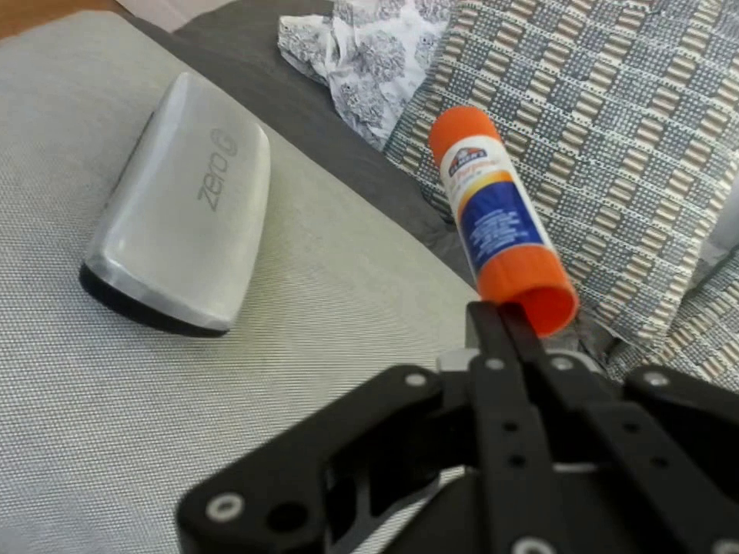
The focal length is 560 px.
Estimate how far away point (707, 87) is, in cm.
68.7
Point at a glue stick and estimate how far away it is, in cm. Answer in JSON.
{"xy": [493, 208], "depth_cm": 18.7}
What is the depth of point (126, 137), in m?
0.29
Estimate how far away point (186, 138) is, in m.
0.26
